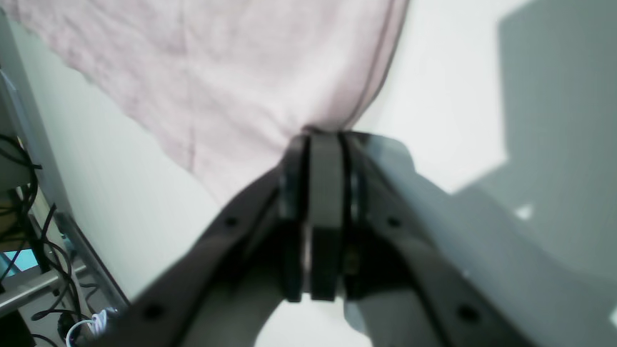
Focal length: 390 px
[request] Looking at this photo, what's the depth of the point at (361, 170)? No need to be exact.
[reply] 10 cm or so.
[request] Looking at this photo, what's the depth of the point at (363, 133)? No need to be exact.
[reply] 11 cm or so.
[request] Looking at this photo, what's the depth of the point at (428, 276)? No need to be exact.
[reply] 7 cm or so.
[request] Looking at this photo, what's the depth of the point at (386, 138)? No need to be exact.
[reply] 11 cm or so.
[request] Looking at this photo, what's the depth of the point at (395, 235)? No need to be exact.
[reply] 8 cm or so.
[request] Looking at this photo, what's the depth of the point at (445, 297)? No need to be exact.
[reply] 7 cm or so.
